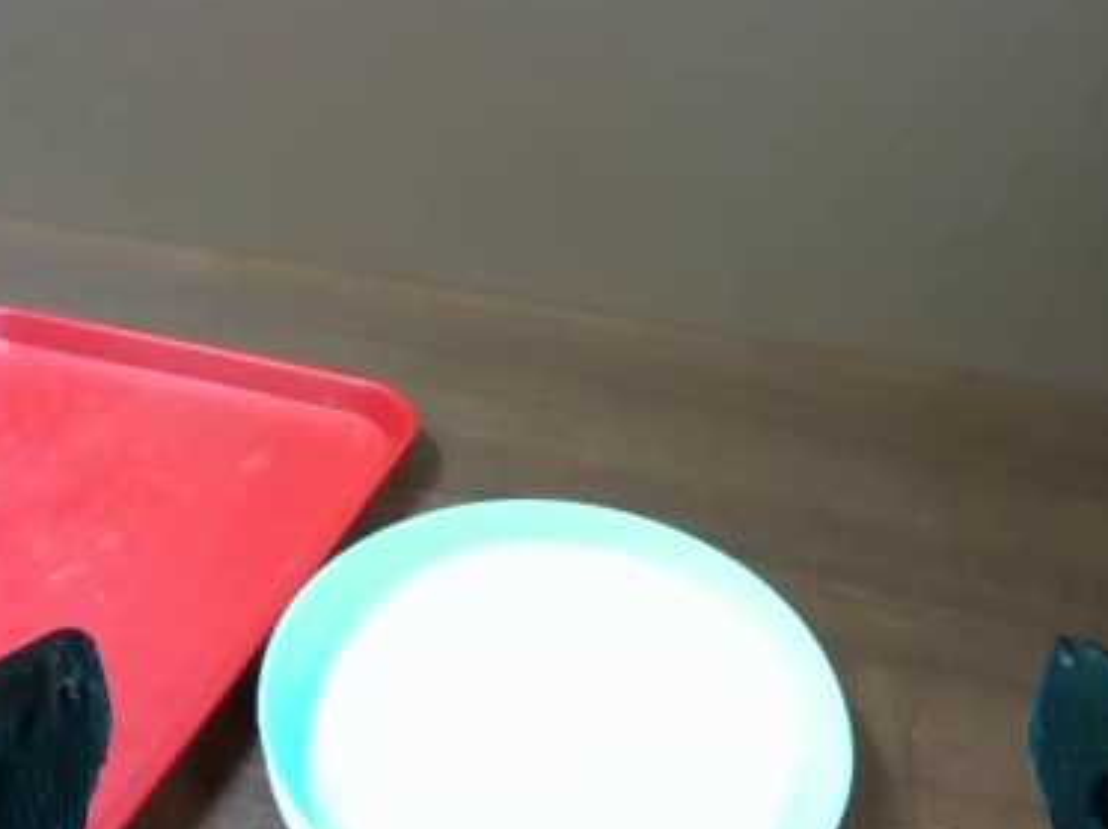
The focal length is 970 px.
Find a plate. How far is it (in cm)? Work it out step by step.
Pixel: (551, 696)
Edge pixels: (259, 681), (836, 681)
Apparent size = 836 − 259 = 577 px
Real size ≈ 18.8 cm
Distance from the camera = focal length × real size / apparent size = 970 × 18.8 / 577 = 31.6 cm
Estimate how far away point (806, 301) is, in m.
0.606
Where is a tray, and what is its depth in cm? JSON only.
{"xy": [16, 476], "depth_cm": 41.9}
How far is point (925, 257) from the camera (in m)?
0.579
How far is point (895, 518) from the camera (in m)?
0.454
